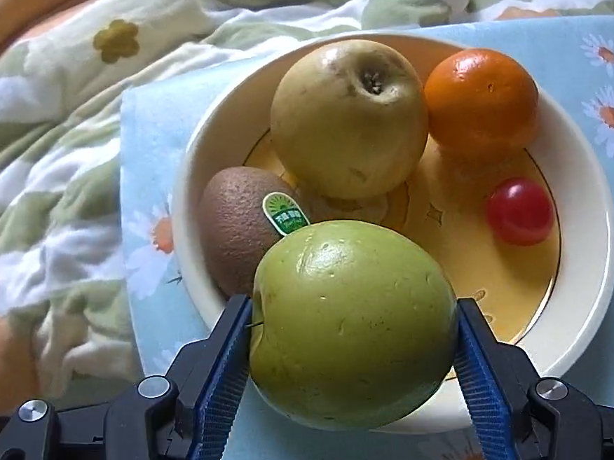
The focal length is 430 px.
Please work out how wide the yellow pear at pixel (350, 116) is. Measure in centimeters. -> 6.8 centimeters
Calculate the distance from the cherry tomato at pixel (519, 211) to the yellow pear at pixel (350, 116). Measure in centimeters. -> 8.5 centimeters
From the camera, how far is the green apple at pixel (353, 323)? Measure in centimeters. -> 8.4 centimeters
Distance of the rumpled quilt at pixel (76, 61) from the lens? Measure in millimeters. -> 468 millimeters
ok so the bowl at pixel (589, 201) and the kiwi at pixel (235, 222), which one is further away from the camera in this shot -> the bowl
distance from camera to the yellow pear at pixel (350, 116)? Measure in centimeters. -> 16.1 centimeters
